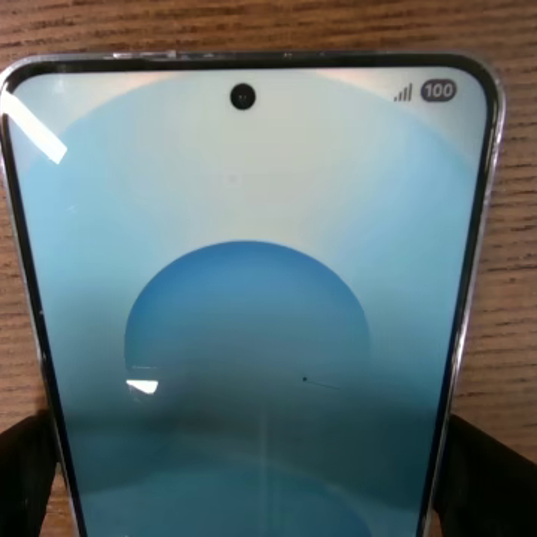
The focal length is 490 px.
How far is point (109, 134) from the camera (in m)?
0.068
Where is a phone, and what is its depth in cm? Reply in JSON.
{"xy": [249, 188], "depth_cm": 7.0}
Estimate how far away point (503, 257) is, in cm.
8.4
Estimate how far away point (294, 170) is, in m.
0.069
